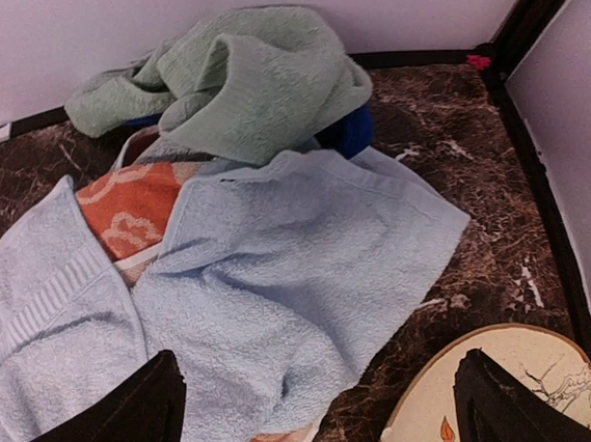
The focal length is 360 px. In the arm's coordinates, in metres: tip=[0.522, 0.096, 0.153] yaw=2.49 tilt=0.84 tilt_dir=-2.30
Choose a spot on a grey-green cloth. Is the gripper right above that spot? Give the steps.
Grey-green cloth: at (243, 88)
Spot straight below the gripper: (306, 354)
Gap right in the picture ≈ -0.030 m
Gap up in the picture ≈ 0.104 m
Picture right, in the arm's axes = (cos(yaw), sin(yaw)) = (cos(2.49), sin(2.49)) = (-0.795, 0.606)
Picture up, in the arm's axes = (-sin(yaw), cos(yaw)) = (-0.606, -0.795)
Move = gap right × picture right + gap up × picture up = -0.030 × (-0.795, 0.606) + 0.104 × (-0.606, -0.795) = (-0.039, -0.101) m
New position = tip + move = (0.522, 0.096) + (-0.039, -0.101) = (0.483, -0.005) m
Length of the move = √((-0.039)² + (-0.101)²) = 0.108 m
Lined up (within 0.02 m)? 0.108 ≥ 0.02, so no
